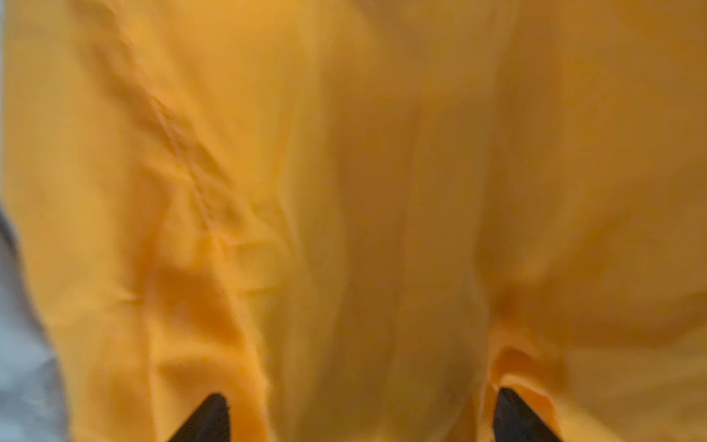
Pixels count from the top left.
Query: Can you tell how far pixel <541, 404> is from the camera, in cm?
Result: 11.7 centimetres.
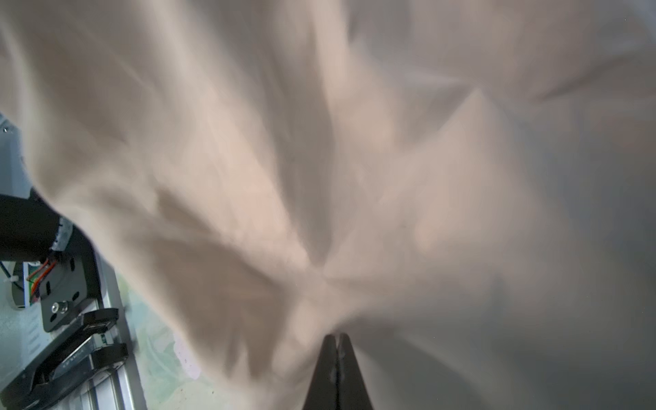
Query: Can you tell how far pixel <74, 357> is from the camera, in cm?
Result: 19.7 centimetres.
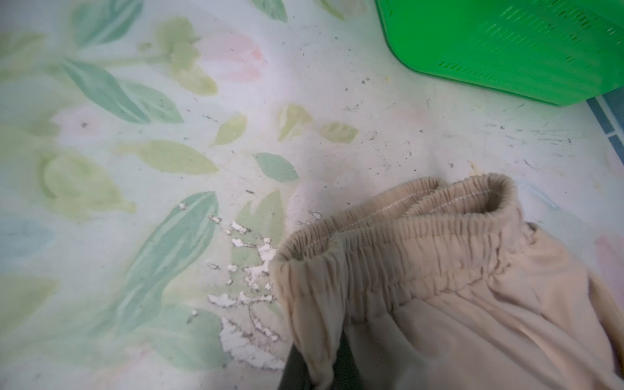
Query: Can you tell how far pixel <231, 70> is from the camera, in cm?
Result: 13.6 centimetres.
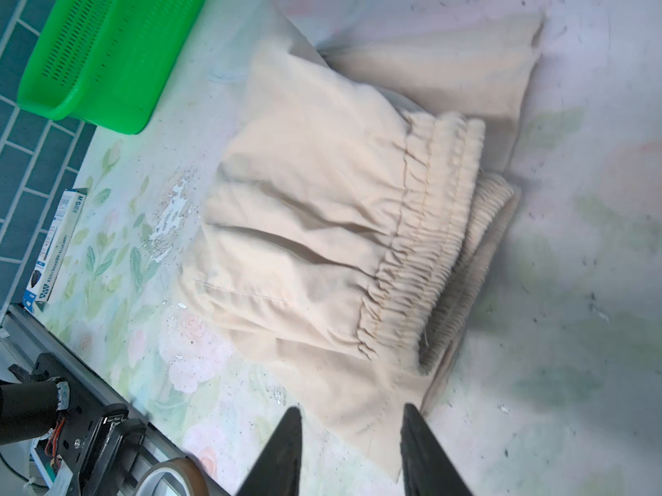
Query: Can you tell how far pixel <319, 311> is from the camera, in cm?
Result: 18.2 centimetres.
